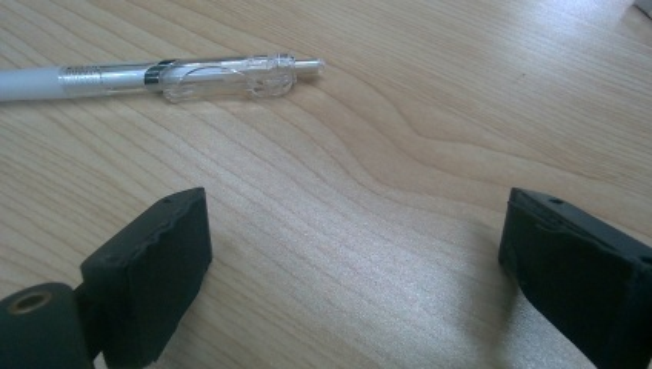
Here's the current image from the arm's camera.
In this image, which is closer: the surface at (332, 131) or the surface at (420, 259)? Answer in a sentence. The surface at (420, 259) is the nearer one.
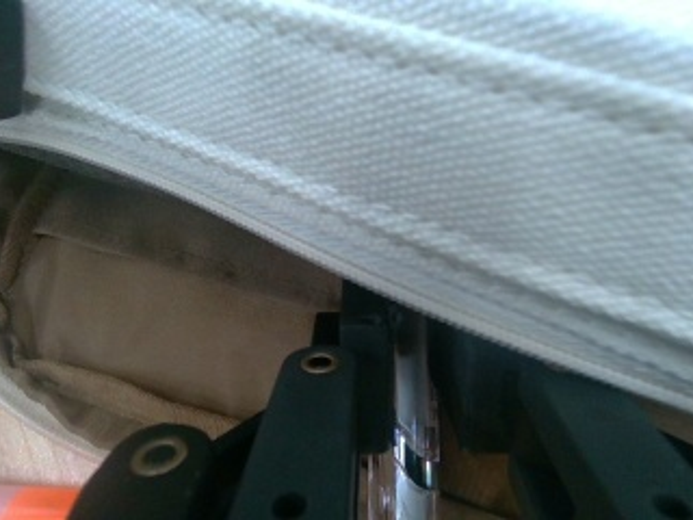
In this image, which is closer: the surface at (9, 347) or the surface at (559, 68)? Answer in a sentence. The surface at (559, 68) is the nearer one.
